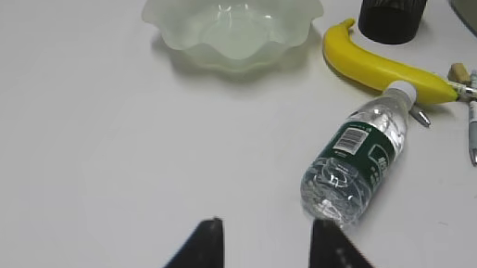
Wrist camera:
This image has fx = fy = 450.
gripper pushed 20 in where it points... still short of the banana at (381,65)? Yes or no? no
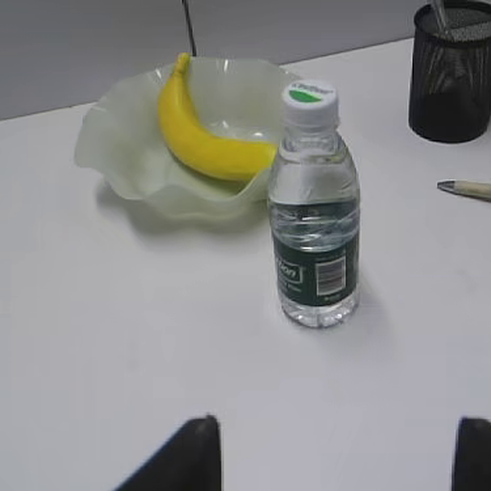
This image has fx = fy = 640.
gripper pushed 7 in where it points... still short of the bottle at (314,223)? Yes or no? yes
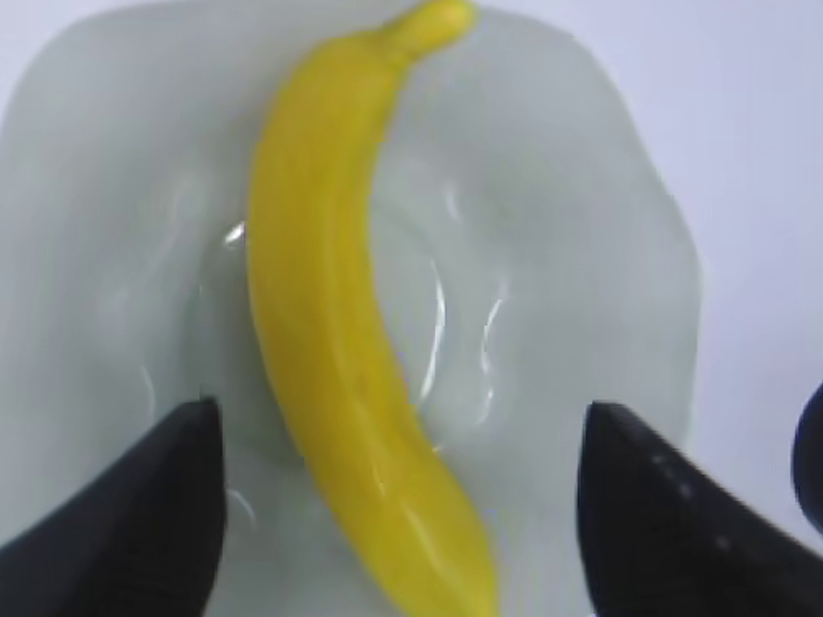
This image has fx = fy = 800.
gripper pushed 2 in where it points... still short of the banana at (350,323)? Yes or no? yes
